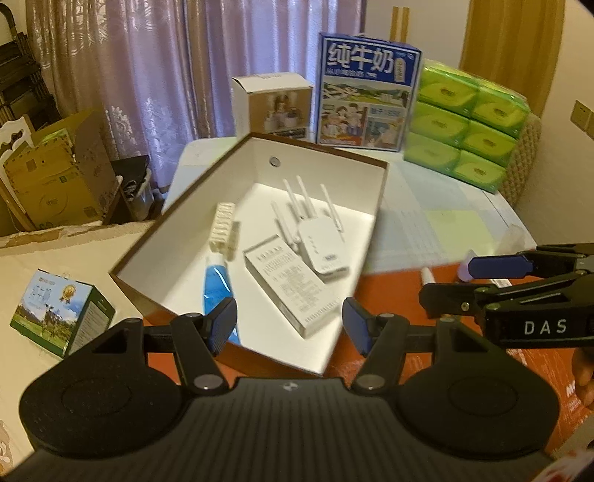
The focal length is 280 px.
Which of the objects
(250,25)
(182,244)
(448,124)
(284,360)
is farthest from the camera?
(250,25)

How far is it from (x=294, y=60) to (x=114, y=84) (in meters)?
1.00

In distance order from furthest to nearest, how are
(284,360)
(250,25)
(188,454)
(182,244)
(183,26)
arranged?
(250,25)
(183,26)
(182,244)
(284,360)
(188,454)

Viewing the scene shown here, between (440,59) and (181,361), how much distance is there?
96.0 cm

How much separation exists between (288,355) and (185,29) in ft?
4.68

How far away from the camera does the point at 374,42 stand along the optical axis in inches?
18.18

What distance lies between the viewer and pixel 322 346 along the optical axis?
323 mm

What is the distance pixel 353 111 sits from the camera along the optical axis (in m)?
0.58

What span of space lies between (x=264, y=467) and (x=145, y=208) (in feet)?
5.45

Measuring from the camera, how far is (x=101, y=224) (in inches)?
36.55

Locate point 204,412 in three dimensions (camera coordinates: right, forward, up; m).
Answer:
(-0.018, 0.048, -0.038)

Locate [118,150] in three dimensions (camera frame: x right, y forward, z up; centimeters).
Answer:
(-108.3, 144.1, 53.0)

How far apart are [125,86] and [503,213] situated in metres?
1.74

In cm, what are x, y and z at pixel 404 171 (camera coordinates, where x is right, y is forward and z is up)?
(26.8, 59.9, 14.7)

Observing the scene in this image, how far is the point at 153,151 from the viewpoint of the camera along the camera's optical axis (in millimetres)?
1505

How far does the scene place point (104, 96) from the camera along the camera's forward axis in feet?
3.81

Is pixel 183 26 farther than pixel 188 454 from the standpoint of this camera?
Yes

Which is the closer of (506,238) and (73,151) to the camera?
(506,238)

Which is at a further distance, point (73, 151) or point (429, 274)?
point (73, 151)

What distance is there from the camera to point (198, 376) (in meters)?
0.06

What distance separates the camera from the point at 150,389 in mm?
52

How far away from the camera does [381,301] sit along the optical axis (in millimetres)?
374

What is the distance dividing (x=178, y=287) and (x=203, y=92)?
3.951 feet
